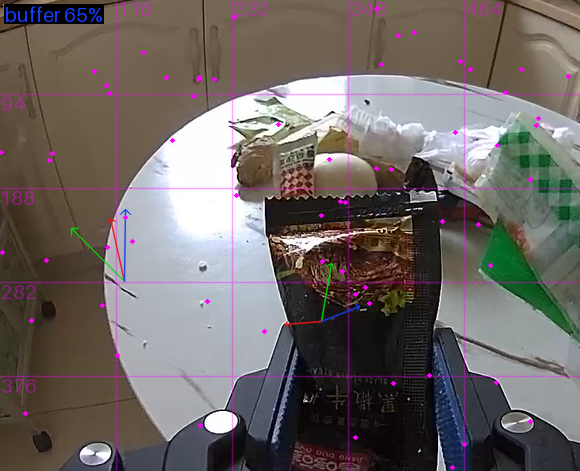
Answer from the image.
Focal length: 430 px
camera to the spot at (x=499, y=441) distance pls 7.0 cm
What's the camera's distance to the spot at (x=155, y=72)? 93.4 cm
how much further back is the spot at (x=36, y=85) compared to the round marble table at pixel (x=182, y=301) 59.4 cm
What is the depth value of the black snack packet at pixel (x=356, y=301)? 10.4 cm
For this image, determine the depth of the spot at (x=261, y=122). 41.3 cm
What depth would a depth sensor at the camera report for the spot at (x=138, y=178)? 36.2 cm
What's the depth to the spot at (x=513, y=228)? 18.7 cm
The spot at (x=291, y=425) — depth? 9.4 cm
